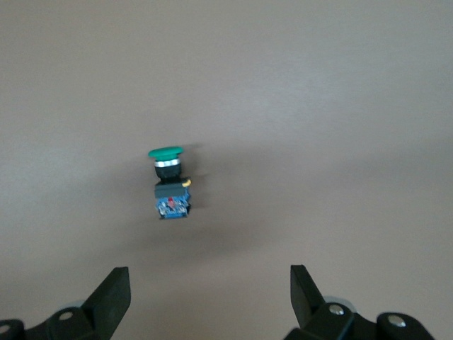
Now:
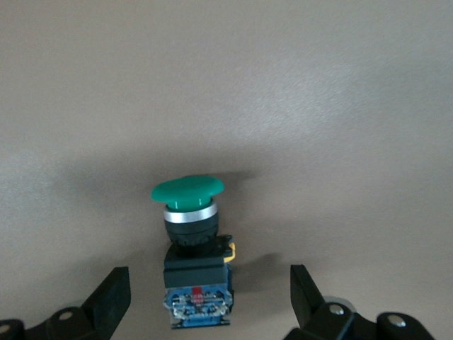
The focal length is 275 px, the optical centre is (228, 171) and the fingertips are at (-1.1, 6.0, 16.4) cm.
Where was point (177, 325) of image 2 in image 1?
[161, 217]
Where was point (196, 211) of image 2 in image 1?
[169, 160]
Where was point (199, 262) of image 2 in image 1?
[172, 185]
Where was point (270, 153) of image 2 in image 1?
[209, 135]
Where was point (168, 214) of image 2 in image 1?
[155, 163]
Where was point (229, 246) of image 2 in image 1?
[186, 179]
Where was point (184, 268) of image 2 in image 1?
[164, 189]
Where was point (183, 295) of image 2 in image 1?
[164, 201]
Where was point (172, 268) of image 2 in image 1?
[158, 189]
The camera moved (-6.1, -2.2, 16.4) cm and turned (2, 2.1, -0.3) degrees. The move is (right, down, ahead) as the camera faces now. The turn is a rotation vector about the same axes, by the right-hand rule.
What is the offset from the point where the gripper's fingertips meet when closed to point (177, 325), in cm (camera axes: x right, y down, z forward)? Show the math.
Same point in image 1: (161, 217)
Lens distortion: small
Corrected for the turn = (161, 217) rotated by (-2, -2.1, 0.3) degrees = (149, 227)
Parallax in y = 227 − 325 = -98 px
Pixels from centre = 227 − 171 = 56 px
Depth = (focal length × move down − pixels from centre × move ahead) / parallax = (275 × (-2.2) − 56 × 16.4) / (-98) = (-605 − 918.4) / (-98) = -1523.4 / (-98) = 15.5 cm
Right of the camera = (x − centre x) × depth / focal length = (177 − 228) × 15.5 / 275 = -2.9 cm
Down from the camera = (y − centre y) × depth / focal length = (325 − 171) × 15.5 / 275 = 8.7 cm
Offset = (right, down, depth) − fingertips = (-2.9, 8.7, 15.5) − (-1.1, 6.0, 16.4) = (-1.8, 2.7, -0.9) cm
Would the fingertips close on that exact spot? no
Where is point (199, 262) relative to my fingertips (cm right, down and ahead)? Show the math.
Same point in image 1: (172, 185)
Lens distortion: small
Corrected for the turn = (172, 185) rotated by (-2, -2.1, 0.3) degrees = (161, 194)
Parallax in y = 194 − 262 = -68 px
Pixels from centre = 194 − 171 = 23 px
Depth = (focal length × move down − pixels from centre × move ahead) / parallax = (275 × (-2.2) − 23 × 16.4) / (-68) = (-605 − 377.2) / (-68) = -982.2 / (-68) = 14.4 cm
Right of the camera = (x − centre x) × depth / focal length = (199 − 228) × 14.4 / 275 = -1.5 cm
Down from the camera = (y − centre y) × depth / focal length = (262 − 171) × 14.4 / 275 = 4.8 cm
Offset = (right, down, depth) − fingertips = (-1.5, 4.8, 14.4) − (-1.1, 6.0, 16.4) = (-0.4, -1.2, -2.0) cm
Would the fingertips close on that exact spot? maybe
